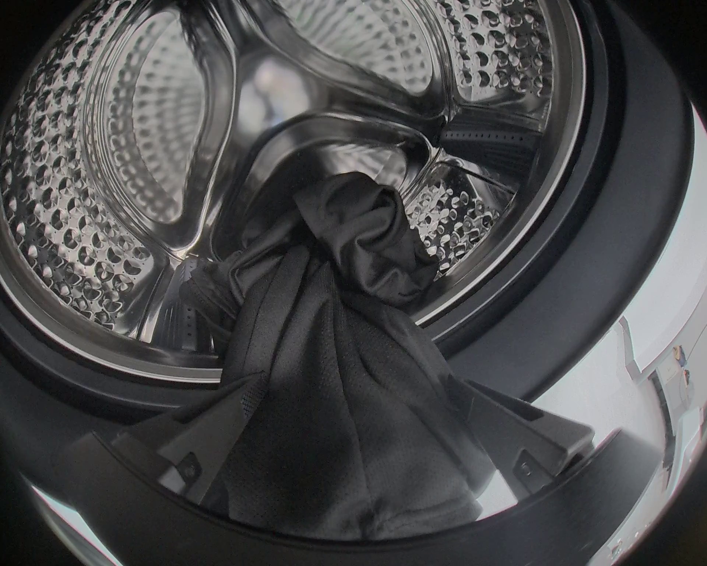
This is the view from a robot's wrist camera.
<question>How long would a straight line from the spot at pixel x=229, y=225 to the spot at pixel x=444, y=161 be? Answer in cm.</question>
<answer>Around 33.6 centimeters, point to point.</answer>
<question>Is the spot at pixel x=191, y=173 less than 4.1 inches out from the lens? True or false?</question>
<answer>false</answer>
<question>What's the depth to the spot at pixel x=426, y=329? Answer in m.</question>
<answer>0.118 meters from the camera.</answer>
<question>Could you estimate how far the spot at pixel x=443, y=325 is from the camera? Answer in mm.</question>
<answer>About 111 millimeters.</answer>
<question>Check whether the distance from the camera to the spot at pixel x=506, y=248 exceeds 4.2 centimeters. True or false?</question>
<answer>true</answer>
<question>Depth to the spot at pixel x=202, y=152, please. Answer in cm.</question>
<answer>About 15.0 centimeters.</answer>
